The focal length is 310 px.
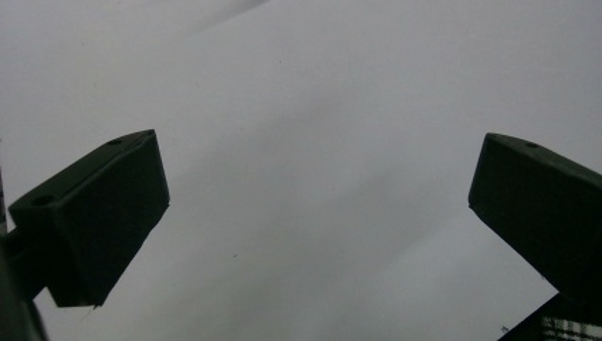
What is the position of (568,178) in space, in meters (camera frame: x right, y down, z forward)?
(0.056, 0.002, 0.063)

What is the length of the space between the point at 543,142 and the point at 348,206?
124mm

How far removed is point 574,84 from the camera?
0.199 metres

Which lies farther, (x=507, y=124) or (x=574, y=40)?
(x=574, y=40)

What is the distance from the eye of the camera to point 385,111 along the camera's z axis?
0.199 m

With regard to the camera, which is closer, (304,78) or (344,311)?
(344,311)

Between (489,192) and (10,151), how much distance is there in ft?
0.885

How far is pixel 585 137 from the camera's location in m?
0.182

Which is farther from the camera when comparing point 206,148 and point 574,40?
point 574,40

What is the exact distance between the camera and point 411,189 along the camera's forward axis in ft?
0.570

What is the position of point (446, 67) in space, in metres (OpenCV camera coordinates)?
(0.101, -0.072, 0.213)

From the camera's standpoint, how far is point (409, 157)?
0.600 ft

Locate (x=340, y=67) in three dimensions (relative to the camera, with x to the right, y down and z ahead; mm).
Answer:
(28, -73, 218)

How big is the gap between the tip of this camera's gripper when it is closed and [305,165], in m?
0.077

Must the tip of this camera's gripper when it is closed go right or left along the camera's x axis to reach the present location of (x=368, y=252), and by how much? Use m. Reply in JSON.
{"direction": "right", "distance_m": 0.030}

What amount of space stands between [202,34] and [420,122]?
17.9 cm

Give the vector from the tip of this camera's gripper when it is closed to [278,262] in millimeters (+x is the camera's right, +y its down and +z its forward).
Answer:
(-16, 52, 52)

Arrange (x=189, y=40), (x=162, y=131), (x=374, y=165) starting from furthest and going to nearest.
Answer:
(x=189, y=40) > (x=162, y=131) > (x=374, y=165)

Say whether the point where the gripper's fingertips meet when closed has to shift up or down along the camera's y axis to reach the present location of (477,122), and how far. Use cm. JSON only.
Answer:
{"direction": "up", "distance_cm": 2.5}

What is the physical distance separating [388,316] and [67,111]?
243 millimetres

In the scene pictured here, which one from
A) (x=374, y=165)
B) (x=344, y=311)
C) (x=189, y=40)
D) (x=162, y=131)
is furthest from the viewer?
(x=189, y=40)

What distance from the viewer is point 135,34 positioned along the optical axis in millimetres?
247

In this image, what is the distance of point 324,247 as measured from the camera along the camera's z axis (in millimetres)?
162

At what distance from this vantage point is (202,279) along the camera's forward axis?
158 mm

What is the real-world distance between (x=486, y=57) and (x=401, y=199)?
128mm

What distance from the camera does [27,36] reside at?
0.252 meters

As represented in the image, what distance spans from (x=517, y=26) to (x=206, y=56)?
0.761 feet
